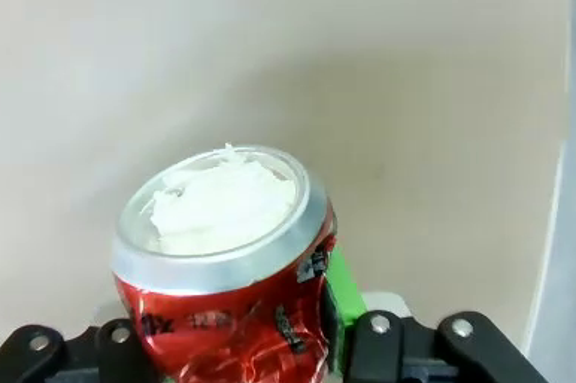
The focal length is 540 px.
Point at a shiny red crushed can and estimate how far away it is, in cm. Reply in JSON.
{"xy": [226, 318], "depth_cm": 10.3}
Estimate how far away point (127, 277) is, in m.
0.11
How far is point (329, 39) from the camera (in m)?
0.23
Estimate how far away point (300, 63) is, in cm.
23.2
